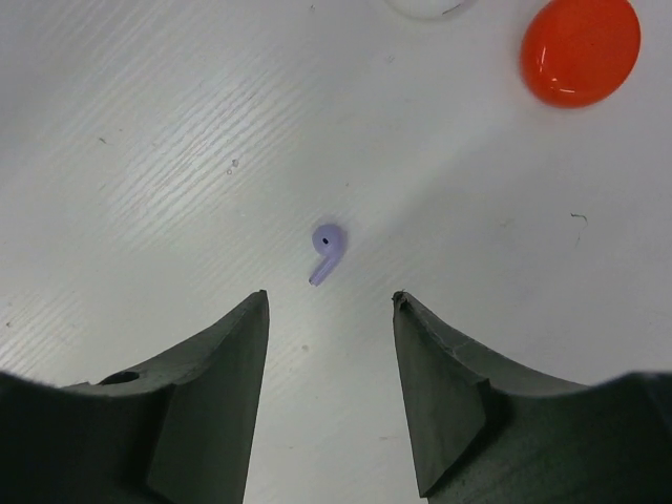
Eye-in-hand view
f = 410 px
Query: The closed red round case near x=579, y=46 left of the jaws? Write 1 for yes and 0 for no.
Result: 0
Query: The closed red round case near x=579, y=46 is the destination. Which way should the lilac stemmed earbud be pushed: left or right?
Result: right
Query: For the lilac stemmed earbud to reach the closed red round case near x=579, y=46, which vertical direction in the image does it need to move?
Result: up
